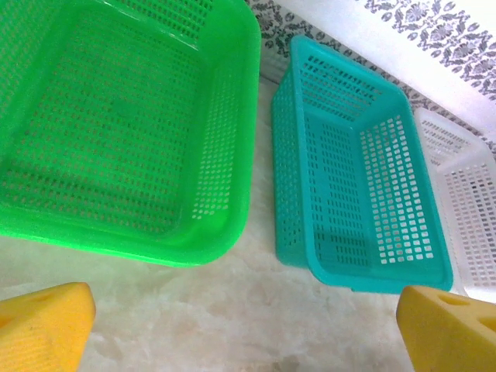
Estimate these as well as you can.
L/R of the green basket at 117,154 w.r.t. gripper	left
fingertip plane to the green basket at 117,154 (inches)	10
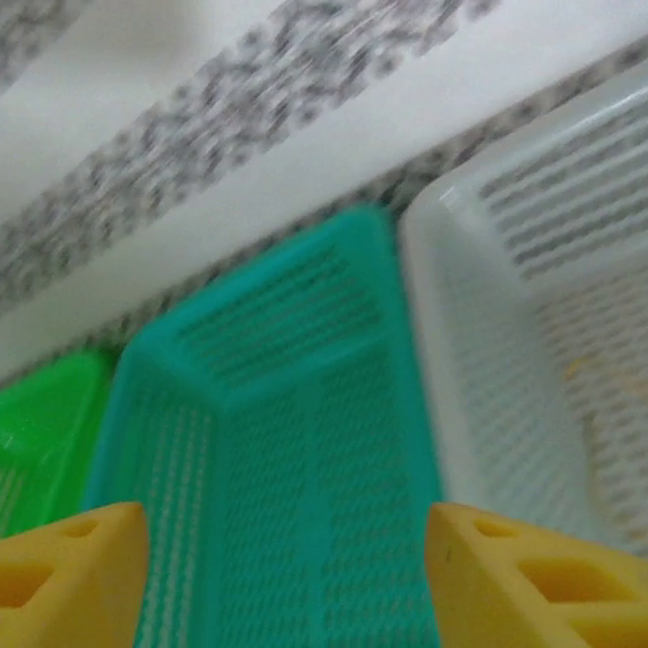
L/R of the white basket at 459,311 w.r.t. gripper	right
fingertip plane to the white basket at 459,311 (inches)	8
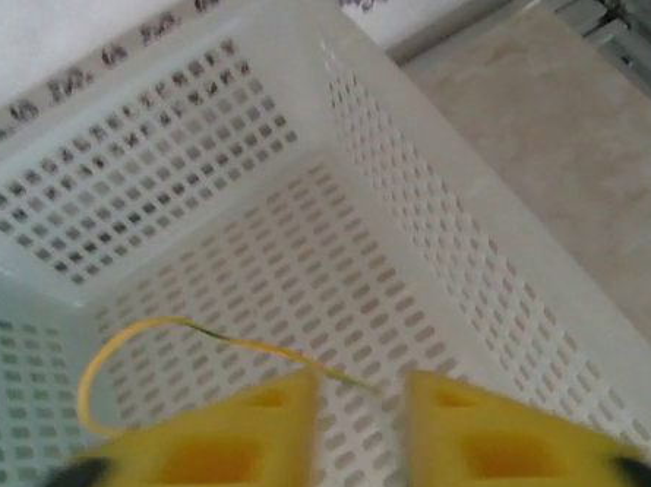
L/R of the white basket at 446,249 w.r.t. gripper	right
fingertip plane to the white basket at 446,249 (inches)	6
